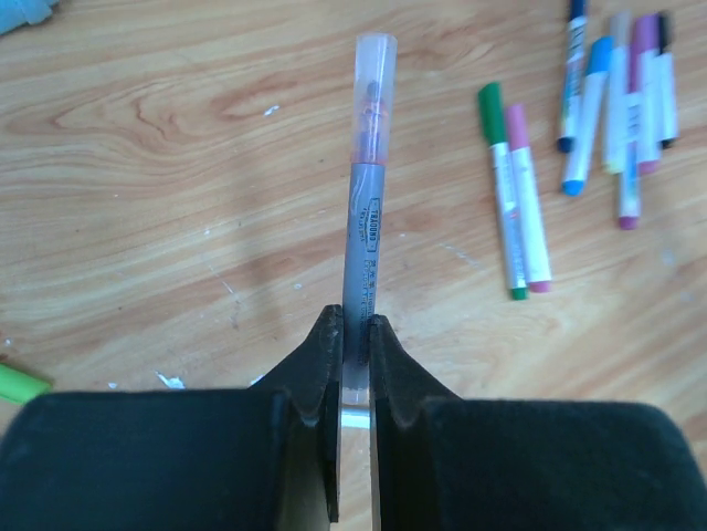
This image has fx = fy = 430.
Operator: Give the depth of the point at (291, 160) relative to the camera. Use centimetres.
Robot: approximately 24.9 centimetres
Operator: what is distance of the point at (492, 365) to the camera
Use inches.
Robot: approximately 10.3 inches
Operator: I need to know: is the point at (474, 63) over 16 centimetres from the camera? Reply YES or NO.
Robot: YES
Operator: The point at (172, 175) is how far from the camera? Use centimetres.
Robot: approximately 23.2 centimetres
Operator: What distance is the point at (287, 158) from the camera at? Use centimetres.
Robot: approximately 24.8 centimetres
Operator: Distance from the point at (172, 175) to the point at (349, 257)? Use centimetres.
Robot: approximately 14.0 centimetres
